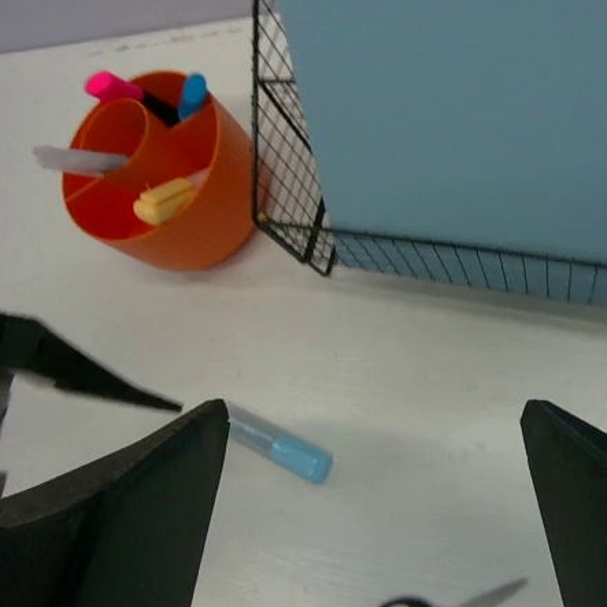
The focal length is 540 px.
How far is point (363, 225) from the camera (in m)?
0.356
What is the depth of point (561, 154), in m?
0.274
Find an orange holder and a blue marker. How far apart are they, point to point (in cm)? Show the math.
Orange holder: at (207, 230), depth ≈ 42.3 cm
Blue marker: at (192, 100), depth ≈ 39.6 cm
Gap across the image ≈ 9.2 cm
Depth gap = 42.3 − 39.6 = 2.7 cm
Straight-line distance = √(gap across the image² + depth gap²) = √(9.2² + 2.7²) = 9.6 cm
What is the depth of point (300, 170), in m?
0.482
